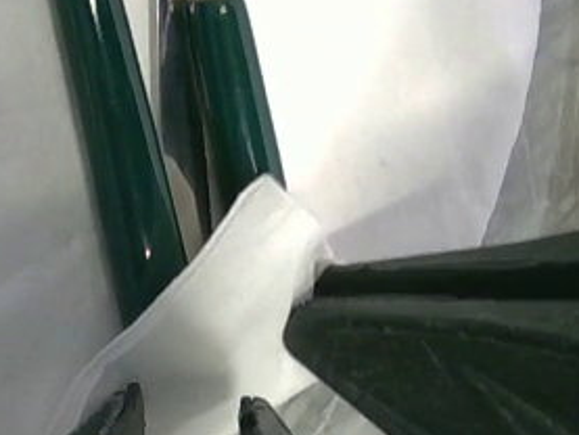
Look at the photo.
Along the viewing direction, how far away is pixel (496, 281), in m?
around 0.155 metres
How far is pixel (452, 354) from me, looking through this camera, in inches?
around 5.7 inches
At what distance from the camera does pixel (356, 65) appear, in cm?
around 19.2 centimetres
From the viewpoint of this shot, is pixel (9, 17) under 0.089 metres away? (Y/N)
N
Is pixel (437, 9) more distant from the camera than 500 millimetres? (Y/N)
N
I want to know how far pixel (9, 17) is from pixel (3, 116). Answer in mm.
around 15 millimetres
